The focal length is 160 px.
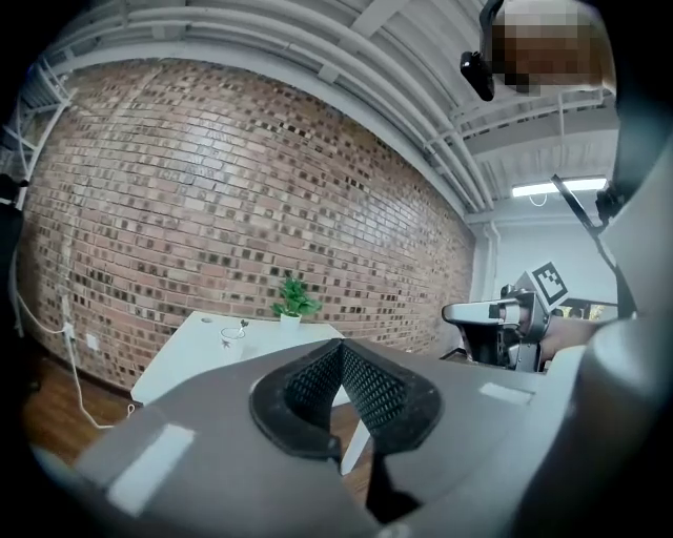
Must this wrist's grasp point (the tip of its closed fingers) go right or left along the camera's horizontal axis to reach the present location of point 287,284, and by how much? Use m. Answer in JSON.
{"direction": "left", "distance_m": 0.272}

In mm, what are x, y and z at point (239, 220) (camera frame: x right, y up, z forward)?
(-516, 239, 732)

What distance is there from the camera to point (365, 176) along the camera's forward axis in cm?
112.7

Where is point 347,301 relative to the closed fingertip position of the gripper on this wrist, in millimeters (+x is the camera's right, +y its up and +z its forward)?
(57, -195, 988)

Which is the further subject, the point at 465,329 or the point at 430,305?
the point at 430,305

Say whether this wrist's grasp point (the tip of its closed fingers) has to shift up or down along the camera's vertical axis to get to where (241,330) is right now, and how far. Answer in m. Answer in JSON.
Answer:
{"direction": "down", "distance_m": 0.169}

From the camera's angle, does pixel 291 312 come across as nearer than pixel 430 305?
Yes

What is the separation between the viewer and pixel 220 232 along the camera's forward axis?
68.8 centimetres

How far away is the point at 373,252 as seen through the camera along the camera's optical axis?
3.929 feet

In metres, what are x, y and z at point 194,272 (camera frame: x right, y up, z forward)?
(-0.720, -0.034, 0.631)

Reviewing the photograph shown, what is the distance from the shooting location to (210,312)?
2.228 ft

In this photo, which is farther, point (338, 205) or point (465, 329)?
point (338, 205)

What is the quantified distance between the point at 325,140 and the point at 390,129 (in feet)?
2.821

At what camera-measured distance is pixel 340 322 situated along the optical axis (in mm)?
1076

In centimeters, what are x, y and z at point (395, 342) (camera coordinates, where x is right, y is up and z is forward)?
(56.2, -74.6, 141.1)

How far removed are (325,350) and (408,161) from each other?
1.892m

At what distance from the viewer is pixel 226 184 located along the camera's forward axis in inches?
26.68

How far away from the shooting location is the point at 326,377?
0.271 ft

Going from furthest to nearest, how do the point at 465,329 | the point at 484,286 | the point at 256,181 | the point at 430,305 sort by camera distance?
the point at 484,286, the point at 430,305, the point at 256,181, the point at 465,329

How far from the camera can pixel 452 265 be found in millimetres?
1999

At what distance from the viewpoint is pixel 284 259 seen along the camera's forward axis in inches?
34.17

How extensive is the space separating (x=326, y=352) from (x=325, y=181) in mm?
1071

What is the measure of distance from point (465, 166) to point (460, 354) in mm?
3211

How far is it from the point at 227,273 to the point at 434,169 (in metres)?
2.449

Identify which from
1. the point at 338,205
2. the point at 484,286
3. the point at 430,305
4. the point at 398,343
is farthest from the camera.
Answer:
the point at 484,286

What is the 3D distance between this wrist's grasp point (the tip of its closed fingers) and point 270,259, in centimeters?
81.9

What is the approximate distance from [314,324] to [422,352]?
62.29 inches
